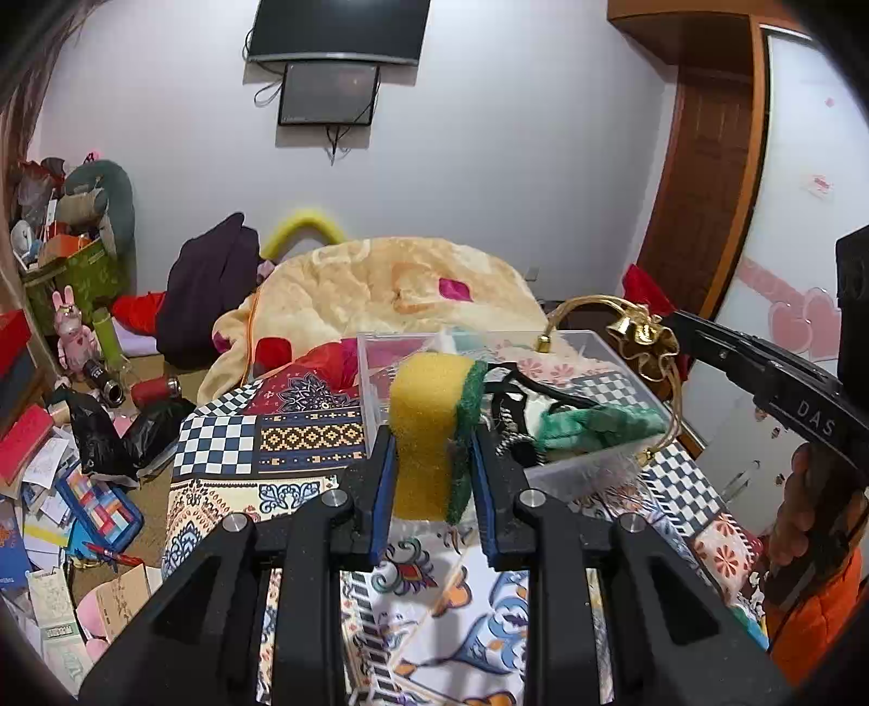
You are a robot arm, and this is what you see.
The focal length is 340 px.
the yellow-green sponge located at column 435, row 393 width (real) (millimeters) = 26
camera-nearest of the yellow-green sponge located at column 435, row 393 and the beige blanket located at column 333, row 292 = yellow-green sponge
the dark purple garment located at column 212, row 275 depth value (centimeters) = 65.2
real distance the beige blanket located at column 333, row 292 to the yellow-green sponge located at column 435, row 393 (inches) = 26.7
